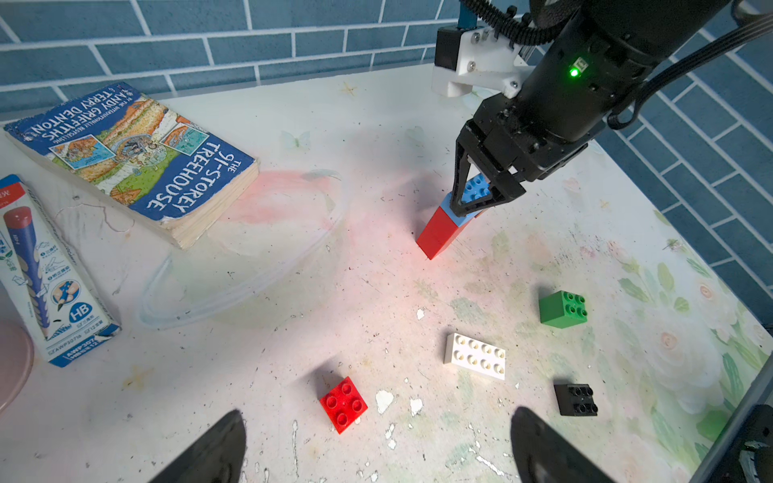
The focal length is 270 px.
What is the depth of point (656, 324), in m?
0.401
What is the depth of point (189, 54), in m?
0.375
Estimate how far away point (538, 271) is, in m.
0.388
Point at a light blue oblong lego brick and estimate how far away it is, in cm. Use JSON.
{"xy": [474, 190], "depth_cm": 25.2}
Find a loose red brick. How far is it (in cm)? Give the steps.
Position in the image: (344, 403)
Edges: (331, 390), (356, 419)
Span in pixels = √((356 − 331)² + (419 − 390)²) = 38 px
Physical span ≈ 3.2 cm
Distance from the camera = focal length × physical span / span in pixels = 270 × 3.2 / 38 = 22.7 cm
